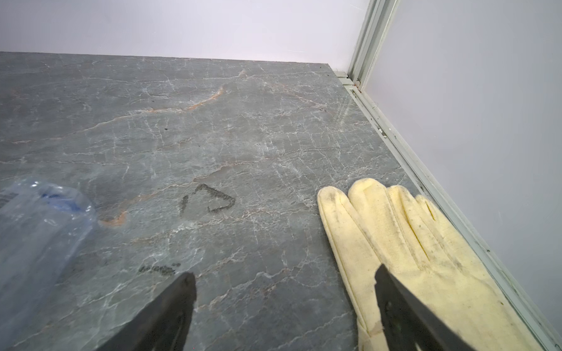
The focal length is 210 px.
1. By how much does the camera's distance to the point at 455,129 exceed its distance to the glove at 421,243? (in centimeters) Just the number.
8.7
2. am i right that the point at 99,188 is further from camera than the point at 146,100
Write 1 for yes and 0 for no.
0
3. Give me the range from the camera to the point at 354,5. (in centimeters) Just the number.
36.8
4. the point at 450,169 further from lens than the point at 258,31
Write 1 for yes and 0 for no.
0
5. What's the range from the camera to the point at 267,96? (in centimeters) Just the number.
33.0
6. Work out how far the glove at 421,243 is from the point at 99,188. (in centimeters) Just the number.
29.8
